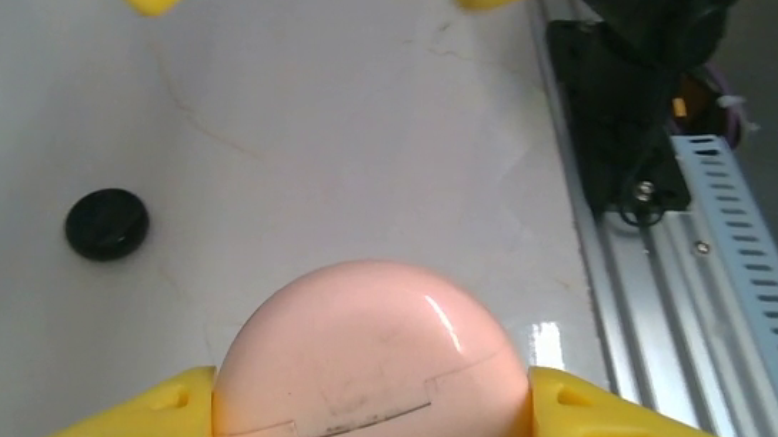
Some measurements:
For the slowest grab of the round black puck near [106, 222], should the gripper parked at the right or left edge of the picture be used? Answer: right
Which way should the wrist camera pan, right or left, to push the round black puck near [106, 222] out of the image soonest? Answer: right
